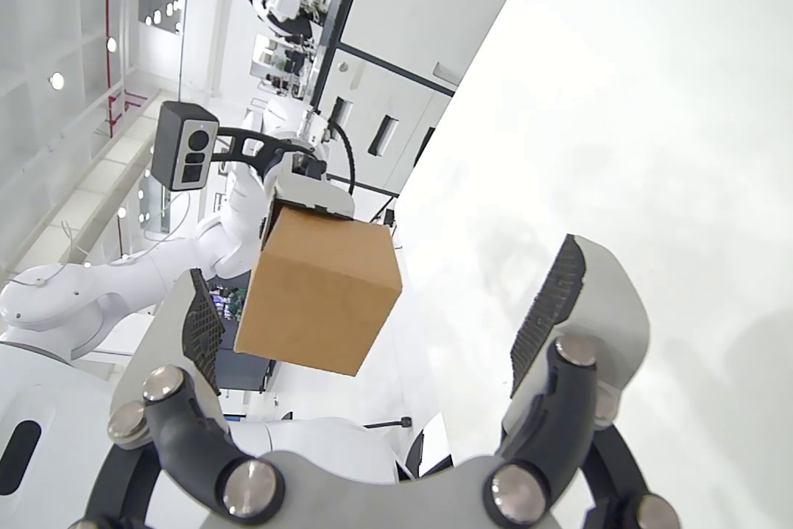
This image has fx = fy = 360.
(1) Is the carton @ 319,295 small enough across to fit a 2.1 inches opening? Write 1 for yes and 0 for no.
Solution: 0
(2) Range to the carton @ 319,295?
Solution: Around 7.9 inches.
